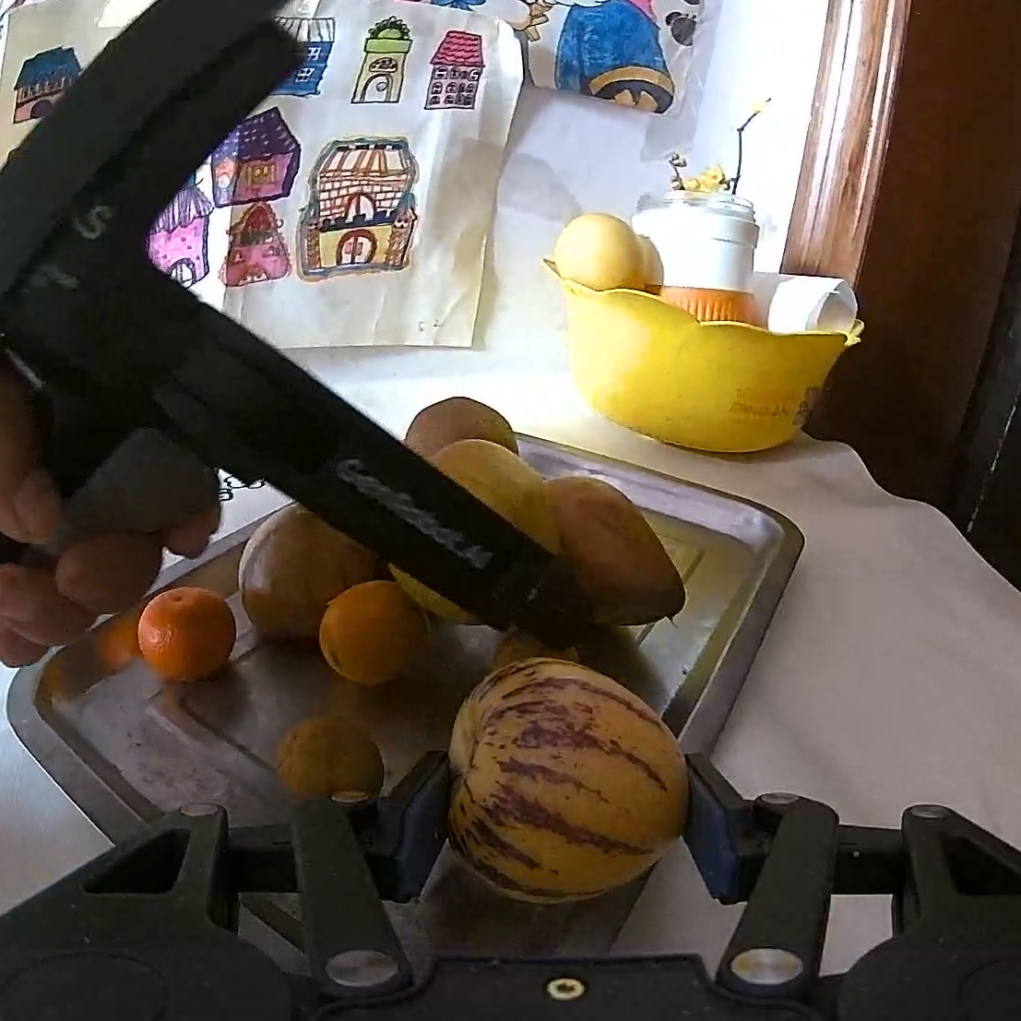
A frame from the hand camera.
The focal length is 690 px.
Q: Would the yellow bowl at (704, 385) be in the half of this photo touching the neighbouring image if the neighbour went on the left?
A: No
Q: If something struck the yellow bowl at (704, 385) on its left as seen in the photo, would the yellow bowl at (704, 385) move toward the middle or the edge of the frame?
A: The edge
